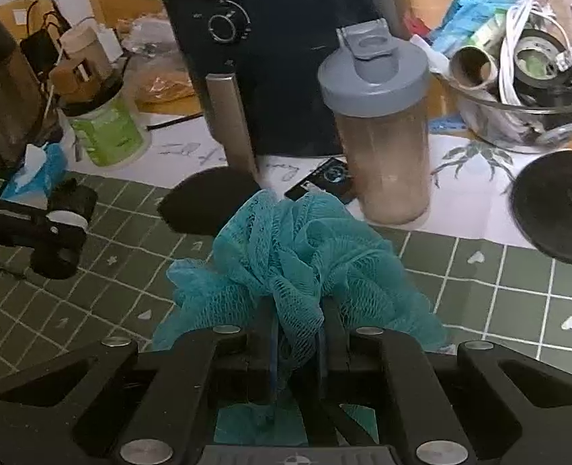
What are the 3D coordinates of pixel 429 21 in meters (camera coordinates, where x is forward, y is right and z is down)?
(0.581, 0.182, -0.265)

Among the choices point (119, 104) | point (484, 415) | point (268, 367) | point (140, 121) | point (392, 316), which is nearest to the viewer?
point (484, 415)

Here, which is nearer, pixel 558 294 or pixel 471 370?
pixel 471 370

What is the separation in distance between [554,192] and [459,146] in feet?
0.421

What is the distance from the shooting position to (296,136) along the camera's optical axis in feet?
1.755

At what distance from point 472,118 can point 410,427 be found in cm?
48.6

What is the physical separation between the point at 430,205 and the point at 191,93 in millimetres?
436

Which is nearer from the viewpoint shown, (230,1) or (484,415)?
(484,415)

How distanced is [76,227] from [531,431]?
38.9 cm

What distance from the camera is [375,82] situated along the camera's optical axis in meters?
0.348

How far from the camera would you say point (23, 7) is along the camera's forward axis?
116.6cm

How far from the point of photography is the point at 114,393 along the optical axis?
0.081 meters

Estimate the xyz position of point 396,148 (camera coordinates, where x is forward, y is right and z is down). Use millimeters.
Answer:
(395, 88, -66)

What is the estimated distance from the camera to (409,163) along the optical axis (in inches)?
16.17

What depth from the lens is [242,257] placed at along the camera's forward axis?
0.148m

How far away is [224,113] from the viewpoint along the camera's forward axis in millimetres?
482

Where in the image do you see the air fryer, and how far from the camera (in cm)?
(275,44), 45.7 cm

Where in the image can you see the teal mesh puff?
[295,259]

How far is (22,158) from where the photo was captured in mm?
730
